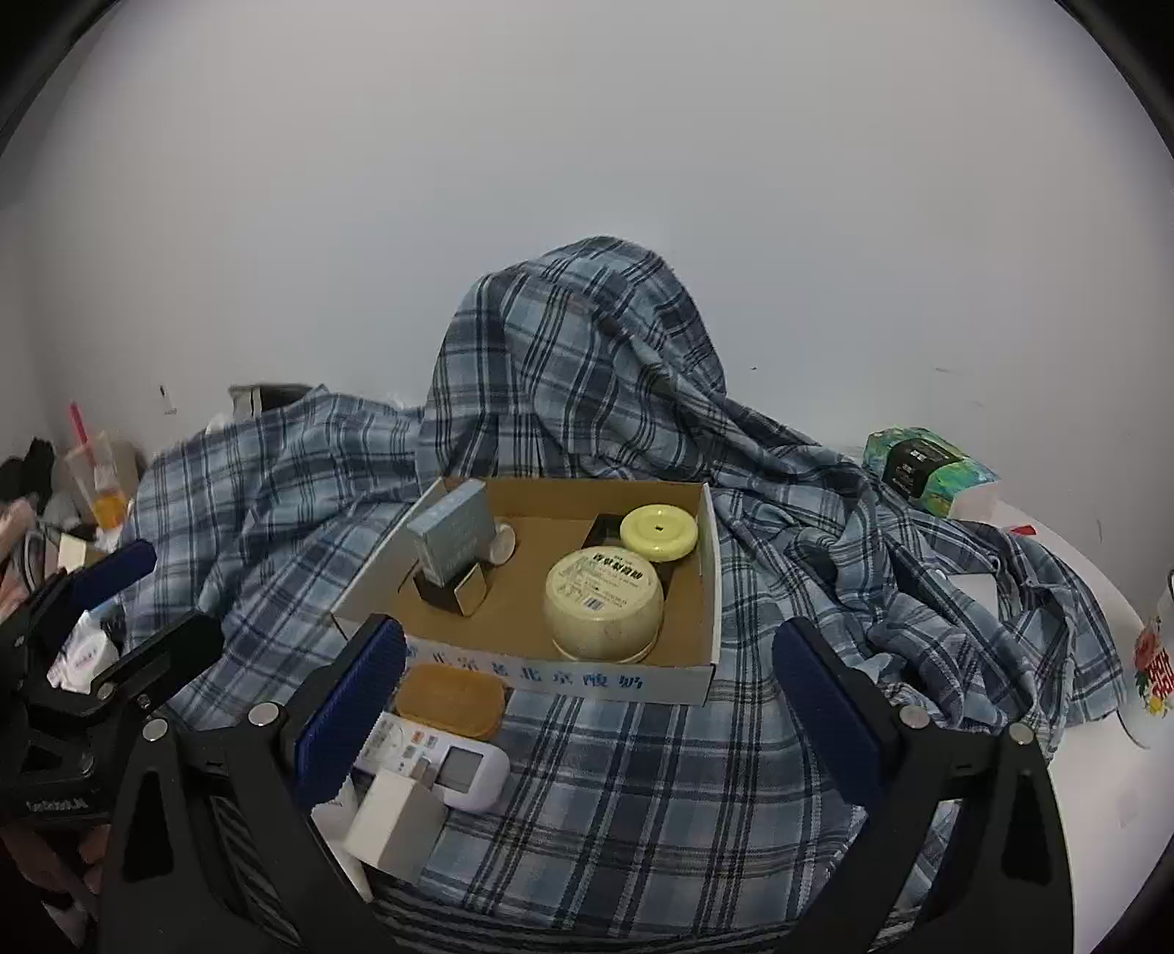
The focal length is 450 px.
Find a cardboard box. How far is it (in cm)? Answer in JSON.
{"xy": [503, 641], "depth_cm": 28.6}
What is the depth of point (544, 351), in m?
0.339
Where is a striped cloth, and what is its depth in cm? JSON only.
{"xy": [637, 820], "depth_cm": 17.5}
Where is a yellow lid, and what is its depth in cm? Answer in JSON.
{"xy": [658, 531], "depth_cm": 32.8}
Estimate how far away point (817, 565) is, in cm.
29.4
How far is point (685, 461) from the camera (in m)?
0.383
